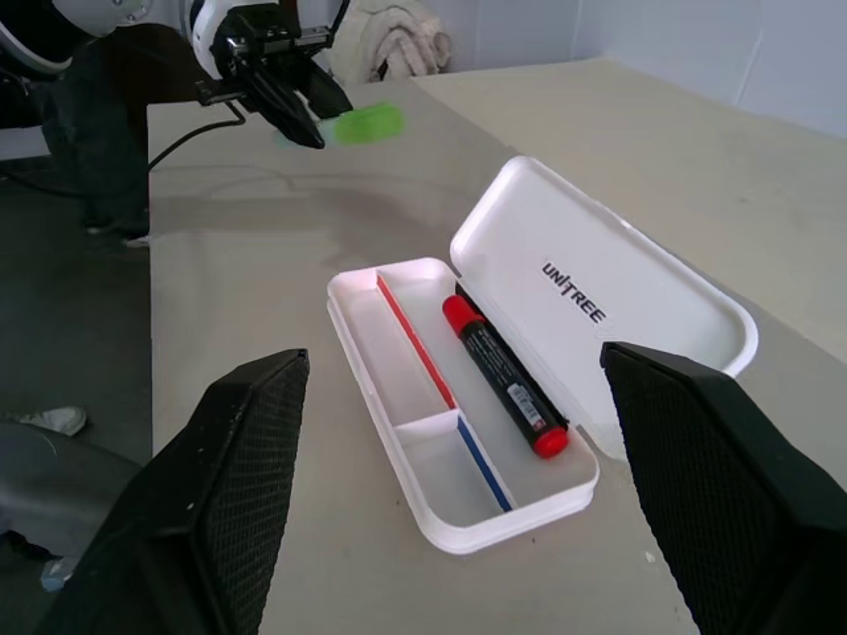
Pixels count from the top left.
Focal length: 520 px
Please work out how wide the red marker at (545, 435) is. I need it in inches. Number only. 0.7
